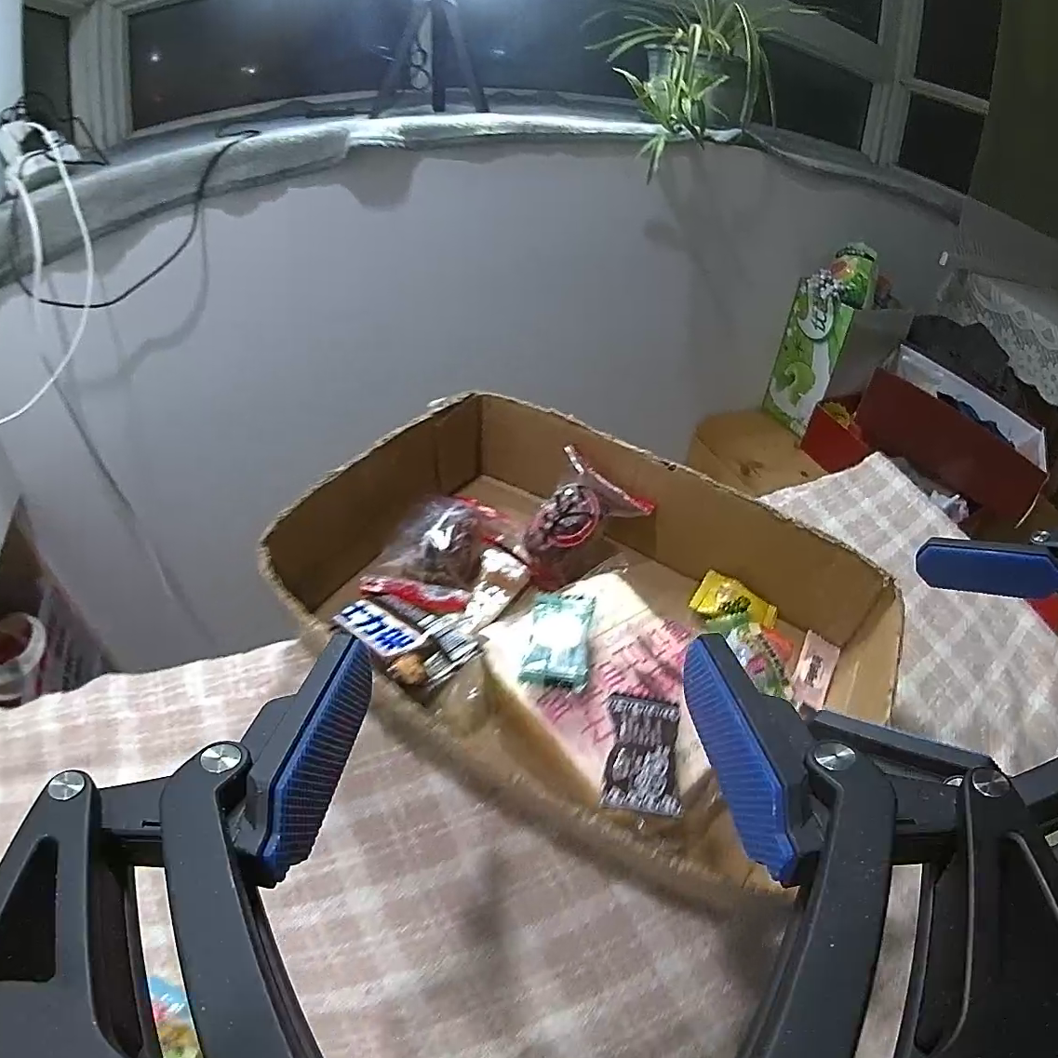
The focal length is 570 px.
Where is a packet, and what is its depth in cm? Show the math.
Position in the image: (562, 541)
Endpoints: (537, 583), (609, 481)
Size in pixels = √((609 - 537)² + (583 - 481)²) = 125 px
Actual size ≈ 6.2 cm
Distance = focal length · actual size / size in pixels = 570 · 6.2 / 125 = 28.3 cm
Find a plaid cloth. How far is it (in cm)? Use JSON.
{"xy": [448, 944], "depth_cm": 15.9}
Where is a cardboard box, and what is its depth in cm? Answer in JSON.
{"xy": [500, 448], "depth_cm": 33.1}
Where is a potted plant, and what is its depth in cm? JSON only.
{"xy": [706, 58], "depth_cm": 45.8}
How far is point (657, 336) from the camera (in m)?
0.718
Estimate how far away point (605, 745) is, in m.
0.179
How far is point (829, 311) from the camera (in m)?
0.716
